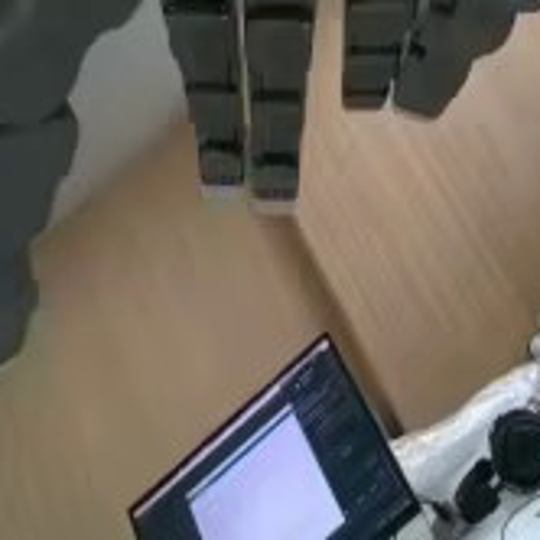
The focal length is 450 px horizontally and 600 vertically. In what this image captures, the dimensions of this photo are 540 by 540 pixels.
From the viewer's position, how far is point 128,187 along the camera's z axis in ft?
9.39

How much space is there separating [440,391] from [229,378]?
1173 millimetres

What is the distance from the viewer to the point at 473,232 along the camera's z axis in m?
2.57

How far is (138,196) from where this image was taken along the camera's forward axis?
2.85 meters

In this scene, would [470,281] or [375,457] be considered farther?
[470,281]

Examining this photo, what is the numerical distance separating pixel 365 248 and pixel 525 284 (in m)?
0.91

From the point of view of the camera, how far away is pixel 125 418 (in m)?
2.60

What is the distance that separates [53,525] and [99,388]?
0.63 m

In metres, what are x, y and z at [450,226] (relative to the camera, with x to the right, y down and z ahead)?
(1.026, -0.188, 2.579)

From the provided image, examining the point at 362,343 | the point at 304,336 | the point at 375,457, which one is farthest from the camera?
the point at 304,336

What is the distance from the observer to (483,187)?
268.2cm

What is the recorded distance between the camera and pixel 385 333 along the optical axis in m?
2.44

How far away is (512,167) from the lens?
2.72 m

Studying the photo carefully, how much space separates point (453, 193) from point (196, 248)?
5.118 feet

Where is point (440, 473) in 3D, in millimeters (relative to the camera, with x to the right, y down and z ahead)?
(359, 324, 946)

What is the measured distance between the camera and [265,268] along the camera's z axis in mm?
2770

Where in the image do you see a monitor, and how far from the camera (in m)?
(271, 502), 0.914 m

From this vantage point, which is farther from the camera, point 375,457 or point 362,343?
point 362,343
